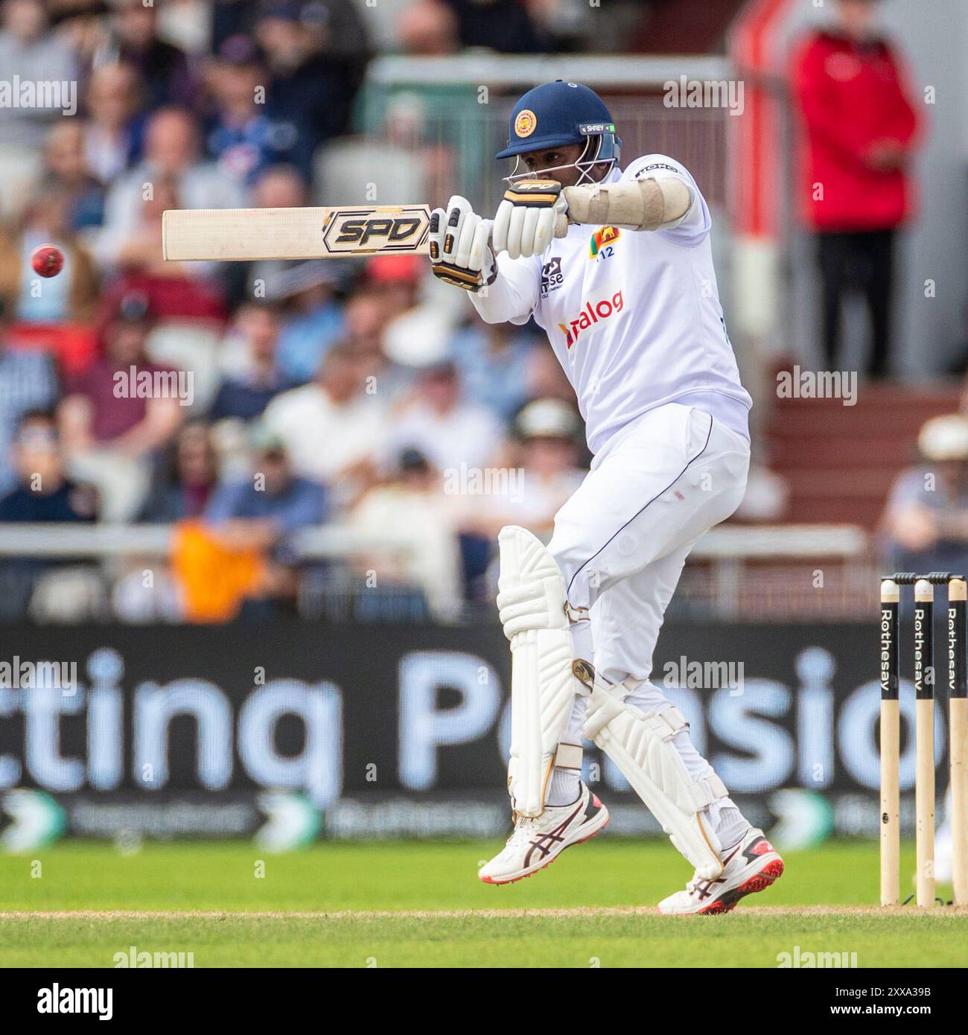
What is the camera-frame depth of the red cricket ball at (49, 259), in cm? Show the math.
Edge pixels: (30, 261), (65, 261)
Physical size across the line of sight ≈ 11.9 cm
Size in the image = 65 - 30 = 35 px
Focal length ≈ 2010 px
Depth = focal length · physical size / size in the image = 2010 · 11.9 / 35 = 683.4 cm
